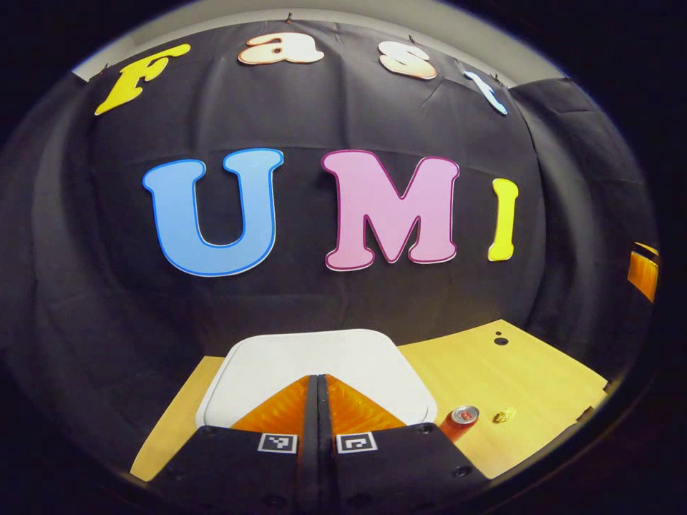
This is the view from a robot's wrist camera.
(1) From this vantage point, how far off is the point at (158, 402)?
A: 50 cm
B: 28 cm
Solution: A: 50 cm
(2) distance camera the point at (398, 240)
A: 94 cm
B: 55 cm
Solution: B: 55 cm
(3) For this image, determine the depth of the point at (267, 279).
A: 25 cm
B: 112 cm
C: 239 cm
D: 53 cm
Solution: D: 53 cm
(4) Distance from camera to the point at (325, 114): does it exceed 80 cm?
A: Yes
B: No
Solution: B: No
